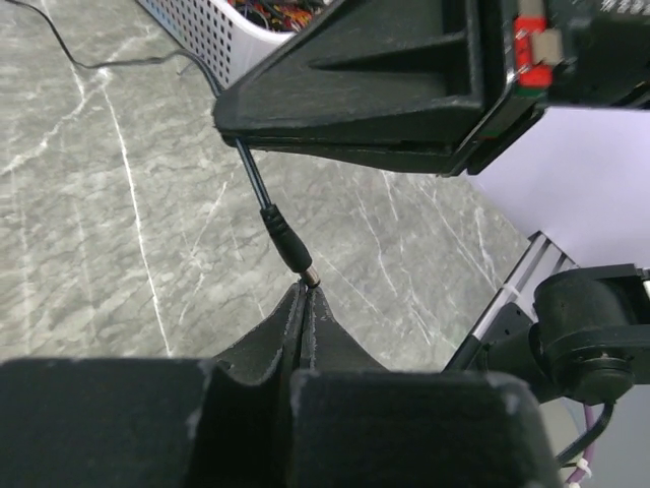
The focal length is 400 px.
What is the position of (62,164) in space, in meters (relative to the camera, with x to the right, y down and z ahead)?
(-0.210, -0.066, 0.316)

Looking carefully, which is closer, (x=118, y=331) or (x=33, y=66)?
(x=118, y=331)

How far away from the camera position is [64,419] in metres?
0.031

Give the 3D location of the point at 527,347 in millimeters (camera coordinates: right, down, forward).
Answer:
(170, 84, 329)

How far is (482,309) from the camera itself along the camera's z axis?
43.5cm

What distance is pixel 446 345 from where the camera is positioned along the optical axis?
1.254 feet

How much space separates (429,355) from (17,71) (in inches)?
17.64

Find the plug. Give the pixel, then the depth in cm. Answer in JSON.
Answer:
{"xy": [289, 245], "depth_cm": 12.9}

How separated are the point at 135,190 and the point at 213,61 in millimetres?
188

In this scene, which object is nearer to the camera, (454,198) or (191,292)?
(191,292)

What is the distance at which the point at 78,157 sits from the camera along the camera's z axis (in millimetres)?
326

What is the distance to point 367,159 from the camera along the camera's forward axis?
142 millimetres

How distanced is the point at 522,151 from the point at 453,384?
0.601 meters

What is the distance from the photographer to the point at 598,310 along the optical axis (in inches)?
10.78

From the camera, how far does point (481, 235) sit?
1.696 feet

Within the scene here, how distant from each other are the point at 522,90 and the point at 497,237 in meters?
0.466

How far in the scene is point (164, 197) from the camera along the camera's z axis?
340 millimetres

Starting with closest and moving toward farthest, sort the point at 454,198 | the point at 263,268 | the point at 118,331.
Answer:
the point at 118,331
the point at 263,268
the point at 454,198
